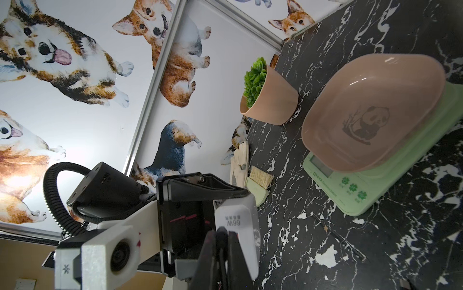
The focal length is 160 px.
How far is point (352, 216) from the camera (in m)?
0.243
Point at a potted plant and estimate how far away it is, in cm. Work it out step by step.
Location: (269, 100)
Endpoints: (244, 77), (287, 120)
Size in the image = √((287 - 244)² + (120 - 77)²) = 61 px
Physical size ≈ 16.2 cm
Depth = focal length × physical size / size in the image = 160 × 16.2 / 61 = 42.5 cm
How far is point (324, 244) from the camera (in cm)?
26.7
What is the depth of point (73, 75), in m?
0.571
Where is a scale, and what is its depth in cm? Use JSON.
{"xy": [356, 189], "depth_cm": 23.0}
